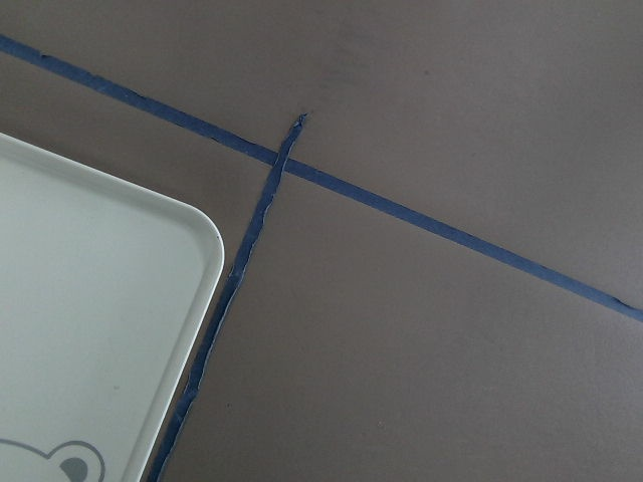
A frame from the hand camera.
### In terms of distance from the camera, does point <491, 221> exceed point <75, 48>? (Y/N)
Y

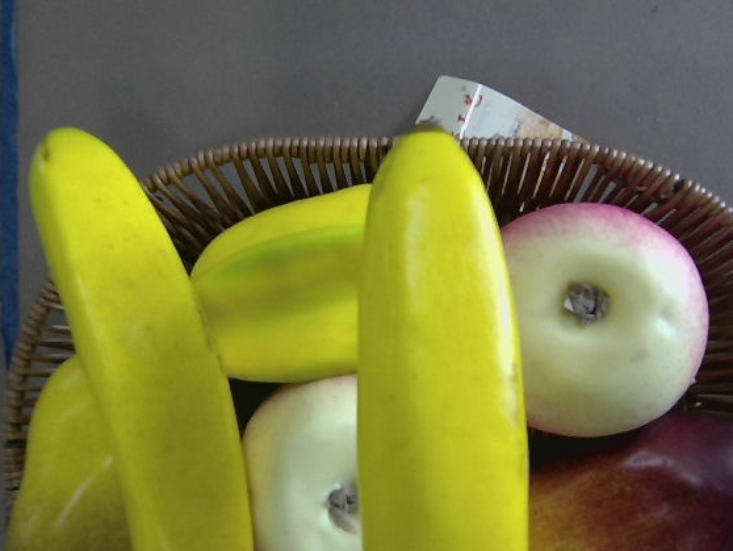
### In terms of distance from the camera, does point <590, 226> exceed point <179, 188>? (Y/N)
N

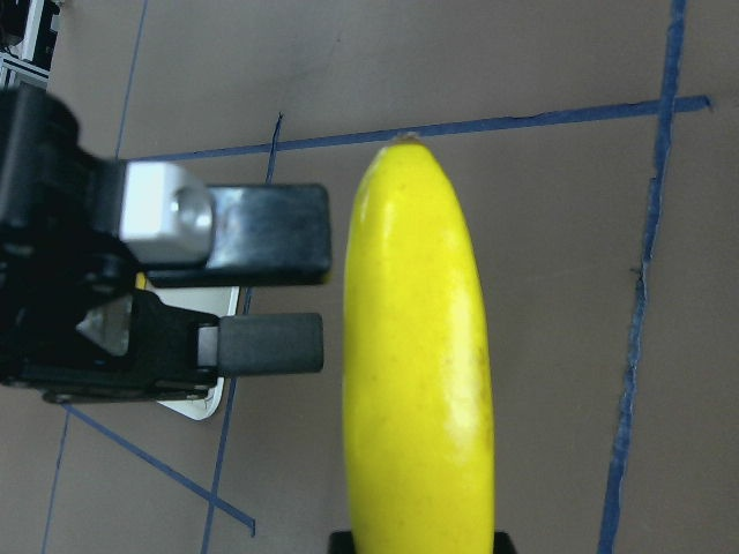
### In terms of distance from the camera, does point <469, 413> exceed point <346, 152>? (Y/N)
N

